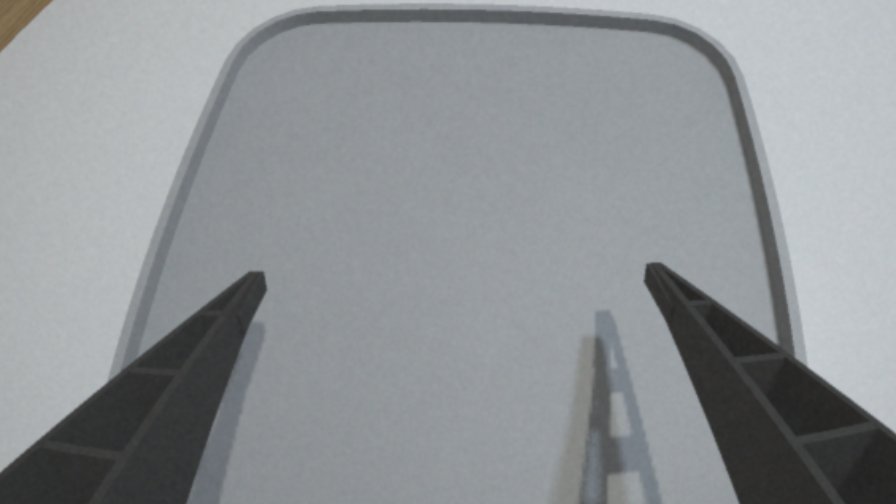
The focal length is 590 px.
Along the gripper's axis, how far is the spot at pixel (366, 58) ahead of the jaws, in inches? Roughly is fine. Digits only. 5
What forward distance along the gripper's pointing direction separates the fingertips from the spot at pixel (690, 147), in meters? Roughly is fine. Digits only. 0.07
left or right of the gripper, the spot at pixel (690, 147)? right
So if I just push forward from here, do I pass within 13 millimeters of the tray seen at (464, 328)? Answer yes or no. no
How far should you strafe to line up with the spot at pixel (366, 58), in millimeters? left by 38
